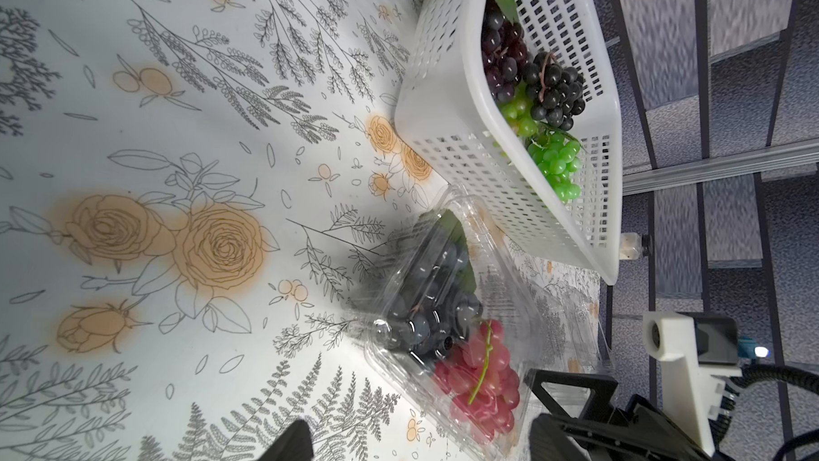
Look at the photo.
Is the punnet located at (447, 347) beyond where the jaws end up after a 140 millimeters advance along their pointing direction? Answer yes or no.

No

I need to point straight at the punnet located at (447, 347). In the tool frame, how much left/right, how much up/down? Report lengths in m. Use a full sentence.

In the tool frame, pointing the fingers straight at the punnet located at (447, 347) calls for a shift of 0.021 meters right and 0.056 meters down.

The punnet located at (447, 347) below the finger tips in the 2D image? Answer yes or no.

No.

